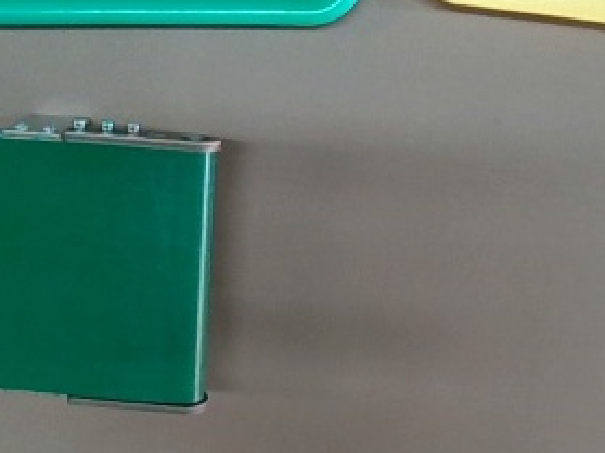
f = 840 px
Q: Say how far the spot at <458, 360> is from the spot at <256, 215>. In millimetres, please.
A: I get 164 millimeters.
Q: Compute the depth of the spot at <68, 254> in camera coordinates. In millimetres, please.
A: 461 millimeters from the camera.
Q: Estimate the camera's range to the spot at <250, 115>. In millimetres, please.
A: Depth: 512 millimeters.
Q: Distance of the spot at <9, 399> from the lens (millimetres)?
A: Depth: 563 millimeters.
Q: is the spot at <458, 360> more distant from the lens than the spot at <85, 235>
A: Yes.
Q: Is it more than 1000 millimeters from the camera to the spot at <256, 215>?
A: No.
